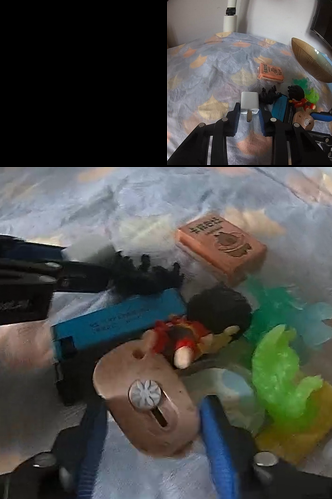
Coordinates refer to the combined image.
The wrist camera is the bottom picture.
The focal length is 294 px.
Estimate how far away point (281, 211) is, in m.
0.243
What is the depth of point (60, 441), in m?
0.086
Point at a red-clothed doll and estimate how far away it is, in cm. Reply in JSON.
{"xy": [195, 332], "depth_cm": 12.1}
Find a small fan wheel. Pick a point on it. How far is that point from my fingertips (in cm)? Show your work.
Where the fingertips would meet: at (153, 409), depth ≈ 12.9 cm
Small fan wheel: at (146, 406), depth ≈ 11.2 cm
Forward = object depth - fingertip depth = 11.2 - 12.9 = -1.7 cm
Right of the fingertips ≈ -0.3 cm
Down from the fingertips ≈ -0.6 cm
Distance = √(forward² + right² + down²) = √((-1.7)² + (-0.3)² + (-0.6)²) = 1.8 cm
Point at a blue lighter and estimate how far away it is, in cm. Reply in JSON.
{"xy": [119, 318], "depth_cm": 16.2}
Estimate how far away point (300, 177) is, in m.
0.254
